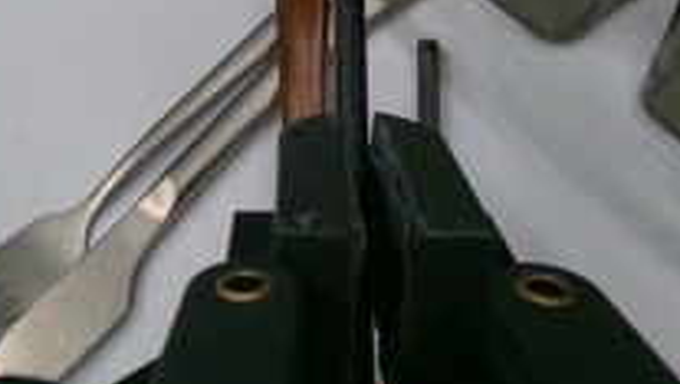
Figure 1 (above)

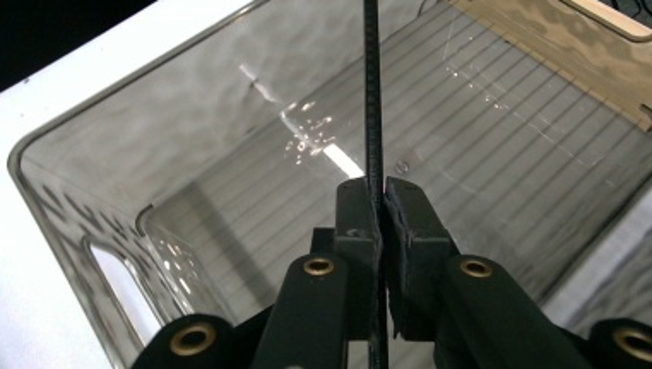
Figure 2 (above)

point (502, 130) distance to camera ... 200 mm.
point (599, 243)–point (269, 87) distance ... 181 mm.
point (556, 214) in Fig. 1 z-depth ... 188 mm.
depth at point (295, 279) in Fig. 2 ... 66 mm.
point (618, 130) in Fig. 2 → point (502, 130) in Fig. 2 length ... 61 mm.
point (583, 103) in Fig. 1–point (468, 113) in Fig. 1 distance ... 31 mm.
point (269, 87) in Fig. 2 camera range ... 199 mm.
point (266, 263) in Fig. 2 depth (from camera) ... 187 mm.
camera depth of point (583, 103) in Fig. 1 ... 202 mm.
